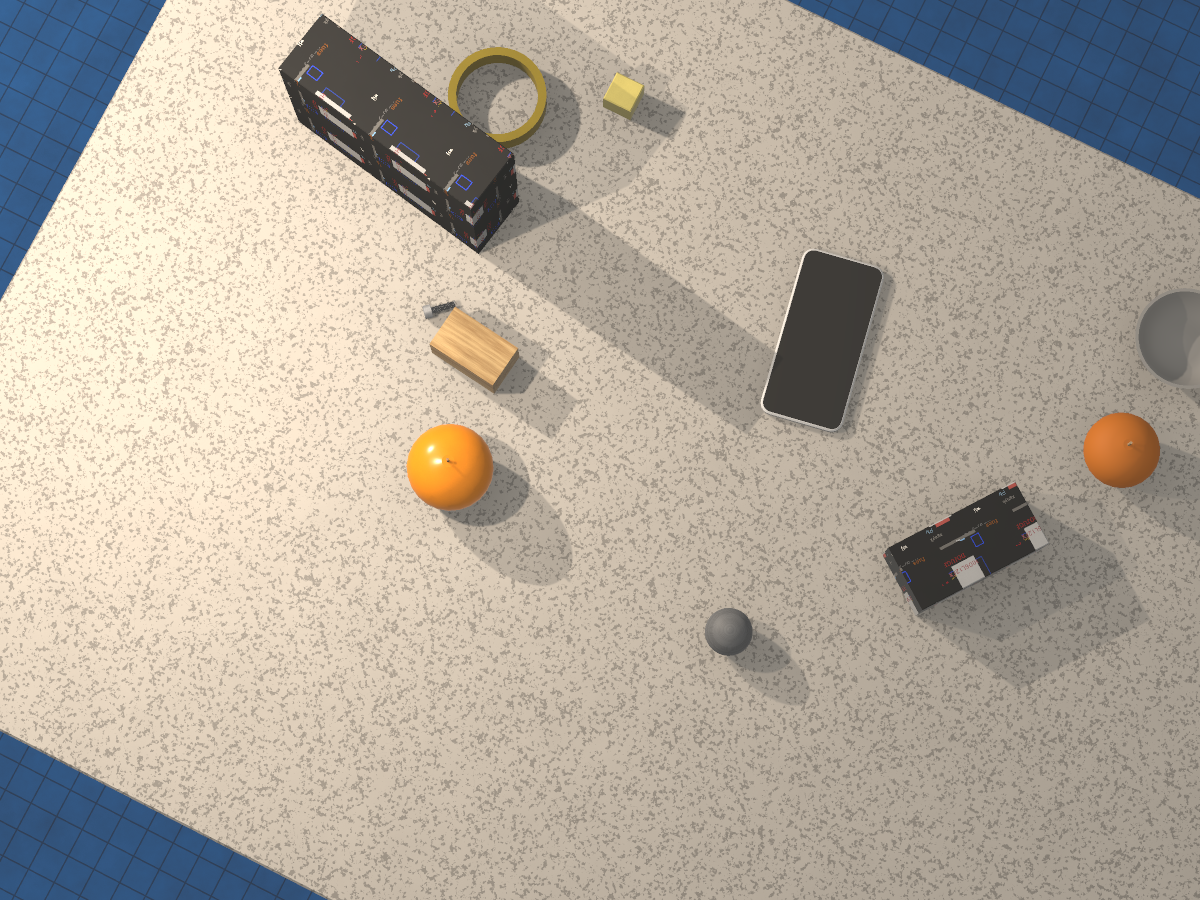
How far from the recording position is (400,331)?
2.397m

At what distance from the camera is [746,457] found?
2.379m

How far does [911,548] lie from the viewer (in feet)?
7.594

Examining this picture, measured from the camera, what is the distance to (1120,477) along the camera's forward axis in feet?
7.634

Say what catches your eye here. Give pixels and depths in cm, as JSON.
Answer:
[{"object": "cube", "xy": [623, 96], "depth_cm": 240.5}, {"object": "box", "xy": [401, 133], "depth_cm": 225.7}]

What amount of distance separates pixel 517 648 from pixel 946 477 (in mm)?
421

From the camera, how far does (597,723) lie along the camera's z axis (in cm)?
234.0

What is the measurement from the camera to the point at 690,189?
7.939ft

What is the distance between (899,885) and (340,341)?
2.317 ft

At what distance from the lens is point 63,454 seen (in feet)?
7.800

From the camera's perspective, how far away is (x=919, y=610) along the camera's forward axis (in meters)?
2.322

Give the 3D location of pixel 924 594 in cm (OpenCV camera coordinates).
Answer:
(28.8, 12.8, 230.8)

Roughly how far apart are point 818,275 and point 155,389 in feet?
2.027

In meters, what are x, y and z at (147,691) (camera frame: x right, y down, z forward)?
(-0.407, 0.217, 2.343)

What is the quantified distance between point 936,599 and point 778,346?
0.906 ft
